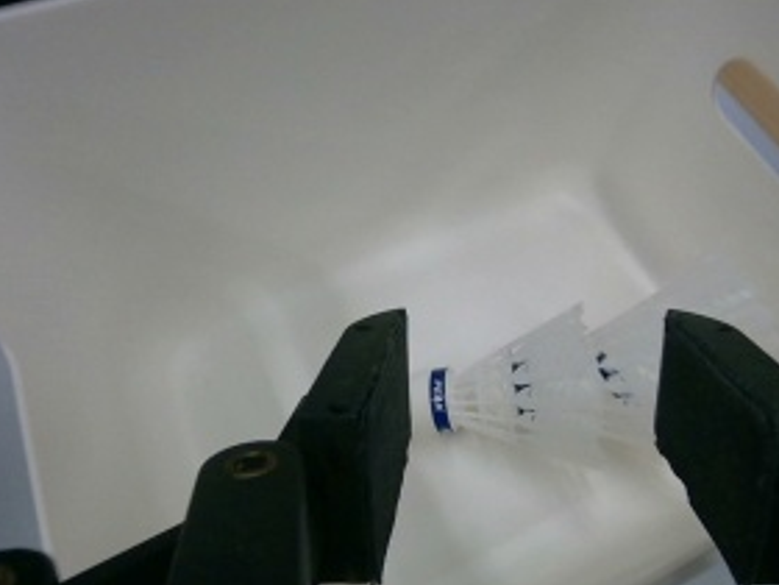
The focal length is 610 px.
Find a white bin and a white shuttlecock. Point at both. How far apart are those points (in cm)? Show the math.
White bin: at (215, 168), depth ≈ 21.1 cm
White shuttlecock: at (521, 396), depth ≈ 23.7 cm
Offset in the image plane ≈ 13.7 cm
Depth offset = 23.7 − 21.1 = 2.6 cm
Straight-line distance = √(offset in the image plane² + depth offset²) = √(13.7² + 2.6²) = 13.9 cm
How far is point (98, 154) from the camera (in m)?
0.18
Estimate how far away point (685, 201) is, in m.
0.27
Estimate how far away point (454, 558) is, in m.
0.23
